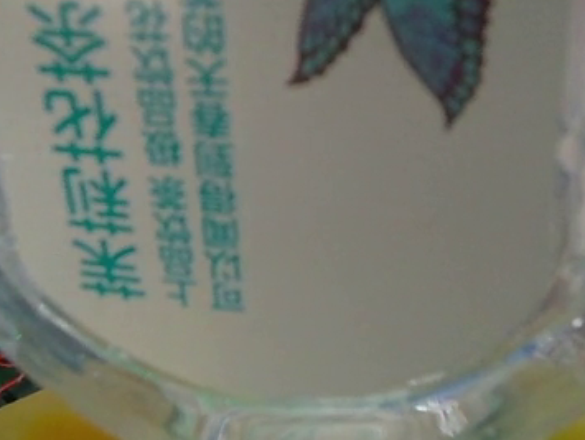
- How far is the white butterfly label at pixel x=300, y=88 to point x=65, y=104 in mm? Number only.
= 18
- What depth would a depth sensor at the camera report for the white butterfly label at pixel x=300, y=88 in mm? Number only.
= 47
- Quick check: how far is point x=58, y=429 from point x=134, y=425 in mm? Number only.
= 16
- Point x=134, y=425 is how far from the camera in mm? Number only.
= 62
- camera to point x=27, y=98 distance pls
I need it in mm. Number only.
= 50
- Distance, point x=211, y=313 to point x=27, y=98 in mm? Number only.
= 23
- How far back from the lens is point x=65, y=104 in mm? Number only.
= 50
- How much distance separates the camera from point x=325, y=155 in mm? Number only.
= 49
